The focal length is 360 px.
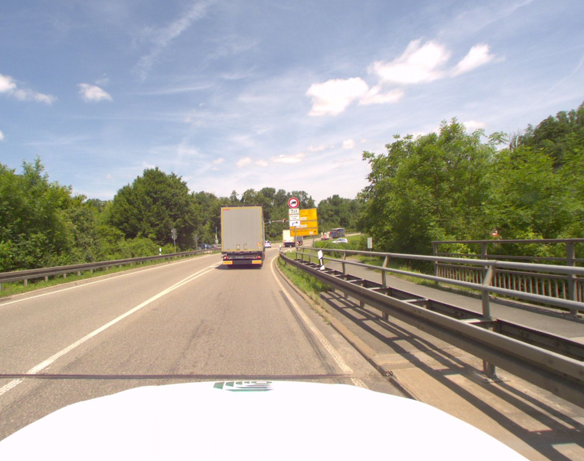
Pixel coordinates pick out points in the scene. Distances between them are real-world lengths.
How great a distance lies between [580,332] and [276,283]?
9.95m

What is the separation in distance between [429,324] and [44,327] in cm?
649

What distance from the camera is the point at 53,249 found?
17.4 m

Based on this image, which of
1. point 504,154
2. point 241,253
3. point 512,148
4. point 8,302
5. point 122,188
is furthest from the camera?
point 122,188

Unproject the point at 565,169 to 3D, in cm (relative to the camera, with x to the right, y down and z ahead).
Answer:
(743, -165, 1144)

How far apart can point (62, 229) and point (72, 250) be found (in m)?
1.89

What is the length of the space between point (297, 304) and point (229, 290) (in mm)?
3533

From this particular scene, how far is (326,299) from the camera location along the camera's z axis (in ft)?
30.8

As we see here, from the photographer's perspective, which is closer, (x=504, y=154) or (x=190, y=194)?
(x=504, y=154)

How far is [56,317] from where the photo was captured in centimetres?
700

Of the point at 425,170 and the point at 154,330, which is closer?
the point at 154,330

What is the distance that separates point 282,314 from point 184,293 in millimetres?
4663

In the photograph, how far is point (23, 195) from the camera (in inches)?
613

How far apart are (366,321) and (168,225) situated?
37805mm

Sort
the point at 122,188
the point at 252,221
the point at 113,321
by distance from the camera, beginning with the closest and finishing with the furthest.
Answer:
the point at 113,321 < the point at 252,221 < the point at 122,188

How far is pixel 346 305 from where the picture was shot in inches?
326

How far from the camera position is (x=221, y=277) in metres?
16.5

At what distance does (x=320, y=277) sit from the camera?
10520 millimetres

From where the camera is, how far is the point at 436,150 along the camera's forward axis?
14634 millimetres

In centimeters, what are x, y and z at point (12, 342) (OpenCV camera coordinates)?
(-451, 179, 515)

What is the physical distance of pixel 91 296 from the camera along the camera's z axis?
10.2 metres

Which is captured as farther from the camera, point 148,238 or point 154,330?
point 148,238

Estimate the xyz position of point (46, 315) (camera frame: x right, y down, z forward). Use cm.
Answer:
(-549, 186, 726)
